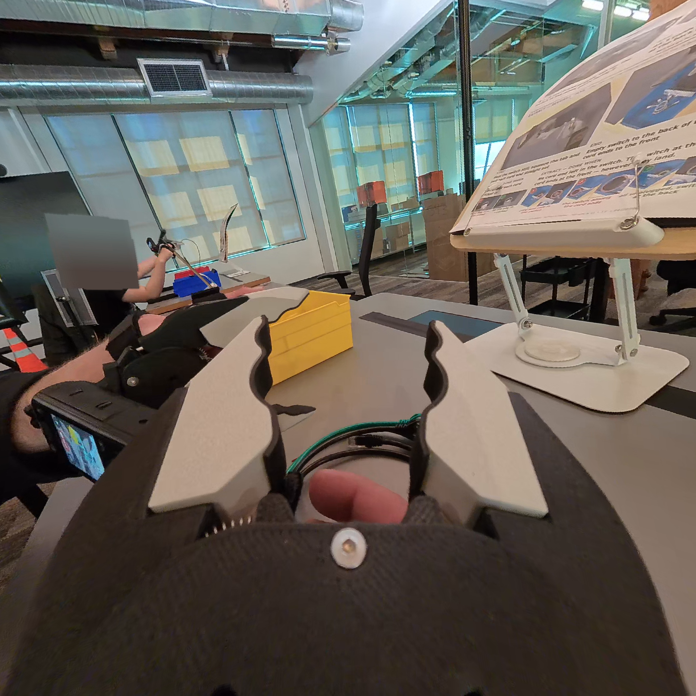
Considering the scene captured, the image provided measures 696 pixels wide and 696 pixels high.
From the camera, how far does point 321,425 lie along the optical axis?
37.2cm

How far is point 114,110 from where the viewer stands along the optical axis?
3831 millimetres

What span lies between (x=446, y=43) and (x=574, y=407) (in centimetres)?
548.9

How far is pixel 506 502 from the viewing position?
61 mm

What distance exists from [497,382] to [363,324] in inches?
23.35

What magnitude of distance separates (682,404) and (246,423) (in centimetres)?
40.8

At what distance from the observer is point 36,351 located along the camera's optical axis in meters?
3.40

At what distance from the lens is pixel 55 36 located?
124.43 inches

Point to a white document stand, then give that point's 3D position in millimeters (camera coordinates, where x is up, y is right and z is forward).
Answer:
(587, 361), at (-17, 300, 365)

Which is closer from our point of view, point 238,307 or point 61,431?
point 61,431

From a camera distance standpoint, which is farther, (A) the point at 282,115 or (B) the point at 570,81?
(A) the point at 282,115

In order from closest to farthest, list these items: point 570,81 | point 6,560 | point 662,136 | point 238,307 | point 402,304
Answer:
point 238,307, point 662,136, point 570,81, point 402,304, point 6,560

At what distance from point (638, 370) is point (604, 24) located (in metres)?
4.15

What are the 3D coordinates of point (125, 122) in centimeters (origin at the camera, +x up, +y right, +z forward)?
(303.1, -298.7, 392.2)

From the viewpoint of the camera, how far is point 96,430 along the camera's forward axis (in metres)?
0.12

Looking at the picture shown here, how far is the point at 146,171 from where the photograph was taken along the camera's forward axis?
4.16 meters

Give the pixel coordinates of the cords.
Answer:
(361, 440)

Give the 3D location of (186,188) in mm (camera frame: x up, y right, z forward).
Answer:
(2423, -2461, 4440)

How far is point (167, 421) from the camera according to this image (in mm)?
77
